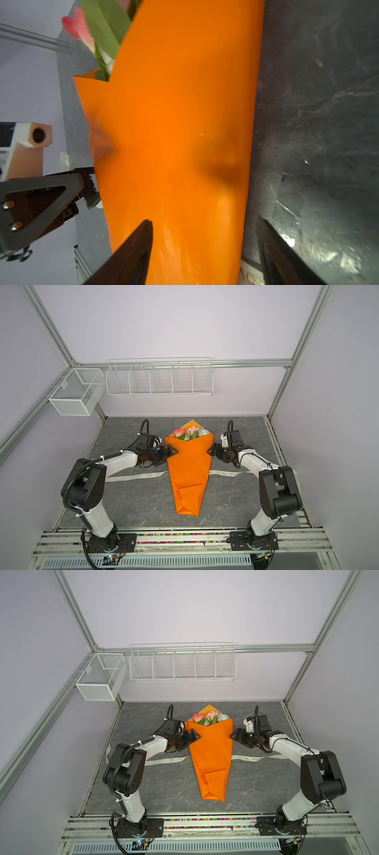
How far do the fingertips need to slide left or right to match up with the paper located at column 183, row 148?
15 mm to the left
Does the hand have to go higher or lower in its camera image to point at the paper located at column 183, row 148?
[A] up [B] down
[A]
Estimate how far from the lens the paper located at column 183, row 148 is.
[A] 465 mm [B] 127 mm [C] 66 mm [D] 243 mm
[B]
